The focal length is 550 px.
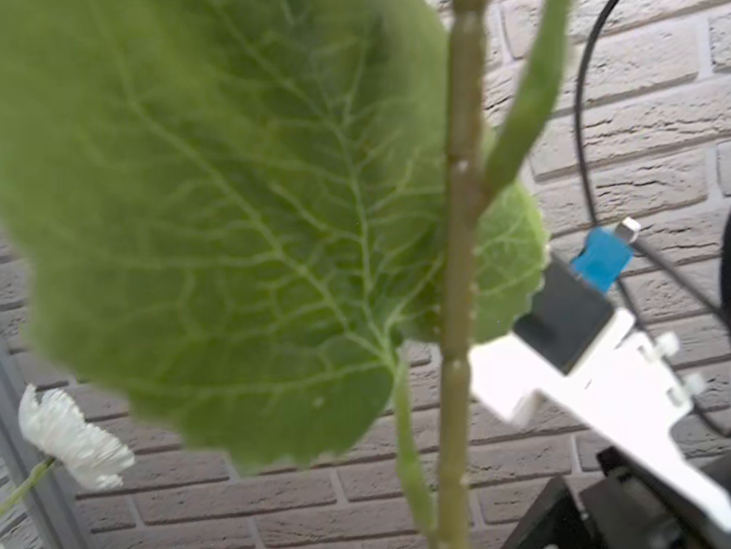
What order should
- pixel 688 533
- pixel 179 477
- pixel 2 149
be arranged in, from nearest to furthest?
pixel 2 149
pixel 688 533
pixel 179 477

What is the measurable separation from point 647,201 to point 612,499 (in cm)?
35.1

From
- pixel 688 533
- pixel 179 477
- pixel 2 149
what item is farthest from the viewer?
pixel 179 477

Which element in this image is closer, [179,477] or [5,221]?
[5,221]

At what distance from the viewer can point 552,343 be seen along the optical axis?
0.15 metres

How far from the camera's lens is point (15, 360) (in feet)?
2.30

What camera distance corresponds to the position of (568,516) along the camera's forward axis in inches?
7.34

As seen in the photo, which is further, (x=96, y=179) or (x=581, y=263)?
(x=581, y=263)

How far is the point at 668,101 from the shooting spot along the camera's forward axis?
1.397 feet

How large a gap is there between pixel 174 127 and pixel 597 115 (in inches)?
17.84

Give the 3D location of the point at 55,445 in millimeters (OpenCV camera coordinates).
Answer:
(-151, 81, 297)

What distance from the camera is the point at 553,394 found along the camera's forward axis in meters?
0.15

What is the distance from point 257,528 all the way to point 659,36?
0.64 m

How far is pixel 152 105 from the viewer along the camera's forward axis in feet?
0.20

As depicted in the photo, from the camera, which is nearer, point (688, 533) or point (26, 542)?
point (688, 533)

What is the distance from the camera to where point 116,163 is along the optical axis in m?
0.06

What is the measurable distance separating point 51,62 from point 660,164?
478mm

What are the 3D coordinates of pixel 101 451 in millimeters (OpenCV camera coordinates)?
(-132, 86, 301)

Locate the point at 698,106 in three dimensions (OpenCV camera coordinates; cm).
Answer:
(27.4, -12.9, 42.0)

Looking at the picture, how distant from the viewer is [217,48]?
0.06 metres

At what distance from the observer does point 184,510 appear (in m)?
0.69

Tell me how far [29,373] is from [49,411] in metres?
0.47
